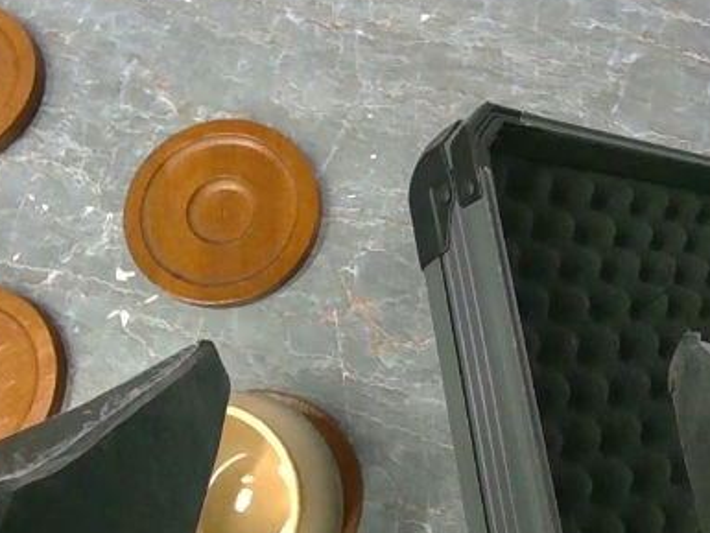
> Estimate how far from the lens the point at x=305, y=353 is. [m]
0.438 m.
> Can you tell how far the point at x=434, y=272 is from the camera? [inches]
10.8 in.
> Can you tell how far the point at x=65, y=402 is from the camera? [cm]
44.9 cm.
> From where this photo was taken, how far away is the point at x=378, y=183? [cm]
46.0 cm.
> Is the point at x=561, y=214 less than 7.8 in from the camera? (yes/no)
No.
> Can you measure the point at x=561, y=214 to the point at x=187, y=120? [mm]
265 mm.
